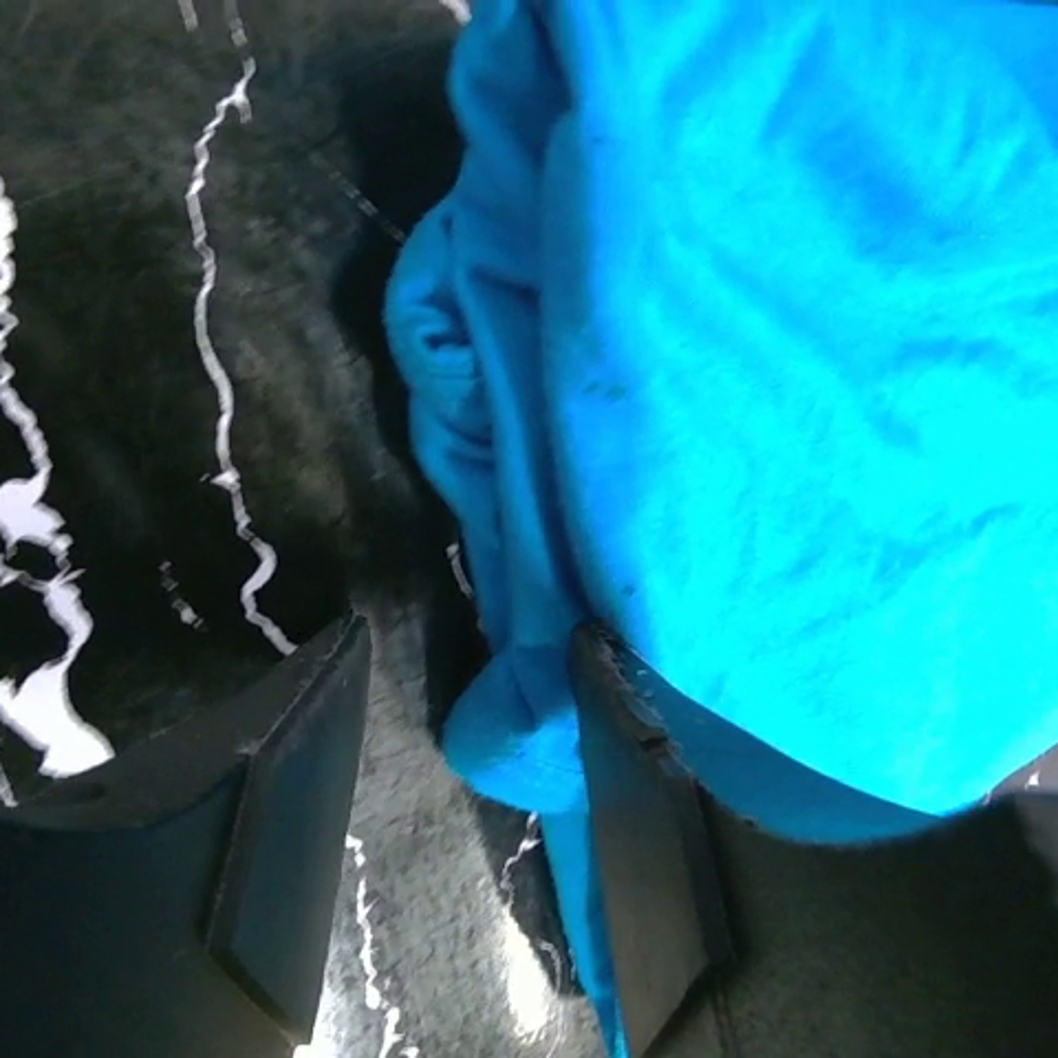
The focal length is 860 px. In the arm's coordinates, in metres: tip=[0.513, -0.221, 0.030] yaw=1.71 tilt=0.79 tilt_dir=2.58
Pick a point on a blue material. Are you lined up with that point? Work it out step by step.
Blue material: pixel (785, 303)
Where the gripper would land, going straight down: (424, 621)
Error right in the picture ≈ 0.055 m
Error up in the picture ≈ 0.059 m
Picture right, in the arm's axes = (cos(yaw), sin(yaw)) = (cos(1.71), sin(1.71)) = (-0.139, 0.990)
Picture up, in the arm's axes = (-sin(yaw), cos(yaw)) = (-0.990, -0.139)
Move = error right × picture right + error up × picture up = 0.055 × (-0.139, 0.990) + 0.059 × (-0.990, -0.139) = (-0.066, 0.046) m
New position = tip + move = (0.513, -0.221) + (-0.066, 0.046) = (0.447, -0.175) m
Length of the move = √((-0.066)² + 0.046²) = 0.080 m
Lined up (within 0.02 m)? 0.080 ≥ 0.02, so no
